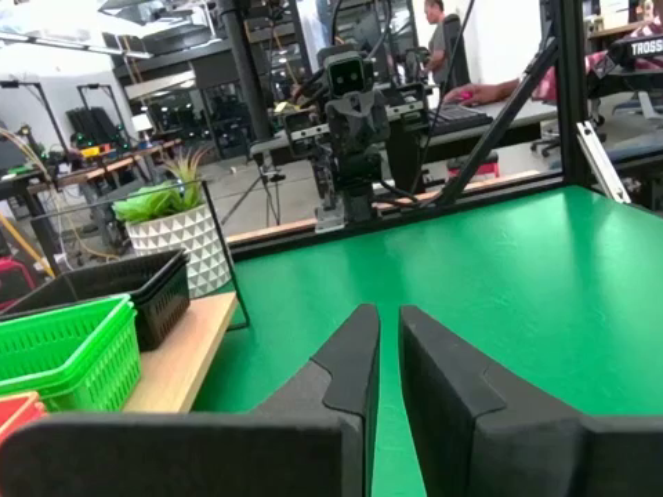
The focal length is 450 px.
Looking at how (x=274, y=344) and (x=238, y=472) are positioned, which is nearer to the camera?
(x=238, y=472)

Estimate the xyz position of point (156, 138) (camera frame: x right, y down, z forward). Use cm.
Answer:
(-161.7, -101.7, 418.6)

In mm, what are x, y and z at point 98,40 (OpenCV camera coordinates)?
(-2097, -1874, 4074)

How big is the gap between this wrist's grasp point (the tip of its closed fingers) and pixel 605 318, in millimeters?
354

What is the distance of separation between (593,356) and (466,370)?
0.33 metres

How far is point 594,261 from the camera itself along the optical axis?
476 mm

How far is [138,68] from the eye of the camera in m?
4.17

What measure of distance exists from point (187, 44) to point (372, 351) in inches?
184.65

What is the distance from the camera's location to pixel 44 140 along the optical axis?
13.171 feet

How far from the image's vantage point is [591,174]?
69.8cm

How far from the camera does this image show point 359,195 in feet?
2.50

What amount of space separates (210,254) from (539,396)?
2.058 feet

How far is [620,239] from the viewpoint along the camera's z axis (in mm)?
508

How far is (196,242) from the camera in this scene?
63.6 centimetres

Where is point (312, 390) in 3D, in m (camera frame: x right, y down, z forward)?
(-0.003, 0.021, 0.065)

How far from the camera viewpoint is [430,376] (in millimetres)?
76

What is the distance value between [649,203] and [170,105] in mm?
4231

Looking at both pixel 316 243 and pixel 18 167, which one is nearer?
pixel 316 243

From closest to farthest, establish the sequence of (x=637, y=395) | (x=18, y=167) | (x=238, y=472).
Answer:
(x=238, y=472)
(x=637, y=395)
(x=18, y=167)

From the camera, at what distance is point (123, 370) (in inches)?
13.82

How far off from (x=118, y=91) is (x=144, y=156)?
0.67 meters

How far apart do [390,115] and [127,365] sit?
42.8 centimetres

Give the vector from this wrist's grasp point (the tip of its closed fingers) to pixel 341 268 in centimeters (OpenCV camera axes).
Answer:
(0.2, 0.8, 52.8)

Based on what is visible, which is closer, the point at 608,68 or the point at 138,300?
the point at 138,300

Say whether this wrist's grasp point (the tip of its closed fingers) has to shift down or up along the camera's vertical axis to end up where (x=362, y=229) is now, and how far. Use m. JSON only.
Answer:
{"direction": "up", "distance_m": 0.051}

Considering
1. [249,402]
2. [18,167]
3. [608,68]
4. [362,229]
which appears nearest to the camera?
[249,402]

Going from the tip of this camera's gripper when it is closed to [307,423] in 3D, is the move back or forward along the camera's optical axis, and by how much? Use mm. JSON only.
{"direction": "back", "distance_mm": 74}
